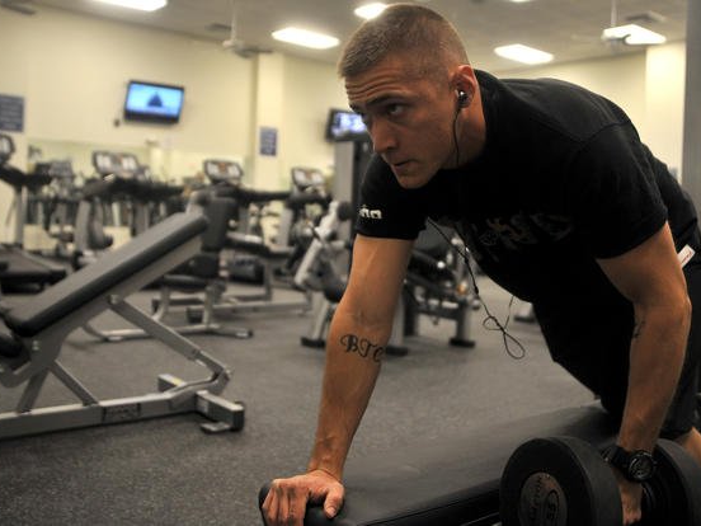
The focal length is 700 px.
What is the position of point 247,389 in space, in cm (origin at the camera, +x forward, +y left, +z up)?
(298, 44, -54)

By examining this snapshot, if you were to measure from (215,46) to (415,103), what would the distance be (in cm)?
889

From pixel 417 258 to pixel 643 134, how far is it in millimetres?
5930

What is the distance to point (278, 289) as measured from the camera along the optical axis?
257 inches

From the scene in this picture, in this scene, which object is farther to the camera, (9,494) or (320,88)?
(320,88)

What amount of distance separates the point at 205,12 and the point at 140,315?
6.20 m

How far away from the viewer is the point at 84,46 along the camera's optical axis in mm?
8228

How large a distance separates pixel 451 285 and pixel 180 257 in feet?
6.72

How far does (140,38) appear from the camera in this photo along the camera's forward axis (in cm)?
862

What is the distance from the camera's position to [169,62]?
8.89 metres

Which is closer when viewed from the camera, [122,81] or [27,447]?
[27,447]

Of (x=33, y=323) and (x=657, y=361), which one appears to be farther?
(x=33, y=323)

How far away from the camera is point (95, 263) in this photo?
243cm

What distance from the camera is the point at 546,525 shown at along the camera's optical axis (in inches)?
39.2

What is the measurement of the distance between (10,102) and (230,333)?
17.1ft

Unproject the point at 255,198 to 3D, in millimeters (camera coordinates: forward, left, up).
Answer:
(5570, 750, 508)

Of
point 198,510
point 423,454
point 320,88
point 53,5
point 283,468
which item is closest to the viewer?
point 423,454

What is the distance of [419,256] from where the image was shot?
3.87m

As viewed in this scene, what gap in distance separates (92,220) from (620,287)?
15.5ft

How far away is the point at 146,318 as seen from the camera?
2.42m

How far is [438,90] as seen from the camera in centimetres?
100

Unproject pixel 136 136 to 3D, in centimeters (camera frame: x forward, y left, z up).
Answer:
(878, 268, 158)

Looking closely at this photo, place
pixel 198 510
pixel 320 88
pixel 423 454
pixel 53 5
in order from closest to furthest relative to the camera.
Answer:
pixel 423 454, pixel 198 510, pixel 53 5, pixel 320 88
